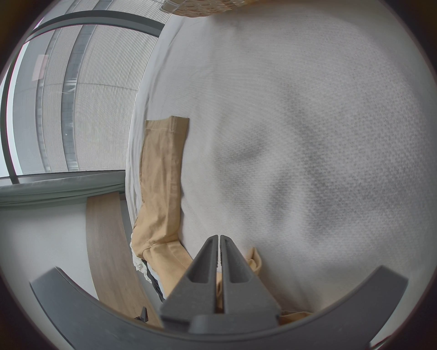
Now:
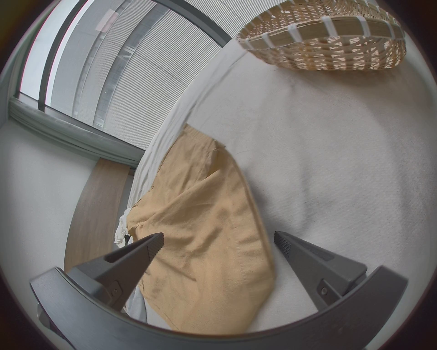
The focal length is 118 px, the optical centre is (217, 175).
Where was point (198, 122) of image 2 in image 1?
[157, 112]
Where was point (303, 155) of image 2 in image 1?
[278, 75]
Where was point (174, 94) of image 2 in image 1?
[129, 102]
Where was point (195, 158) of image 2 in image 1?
[163, 147]
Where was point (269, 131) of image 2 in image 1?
[228, 75]
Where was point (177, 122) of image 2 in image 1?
[139, 125]
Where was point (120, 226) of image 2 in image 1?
[133, 252]
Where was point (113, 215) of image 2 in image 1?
[124, 245]
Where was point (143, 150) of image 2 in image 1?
[123, 170]
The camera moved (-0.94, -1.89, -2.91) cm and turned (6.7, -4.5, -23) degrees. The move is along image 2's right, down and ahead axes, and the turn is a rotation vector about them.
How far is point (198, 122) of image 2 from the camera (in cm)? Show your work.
In image 1: (157, 112)
Lens distortion: too large to triangulate
Estimated depth ≈ 28.8 cm
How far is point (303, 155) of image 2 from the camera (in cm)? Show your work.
In image 1: (278, 75)
Lens distortion: too large to triangulate
Estimated depth ≈ 8.8 cm
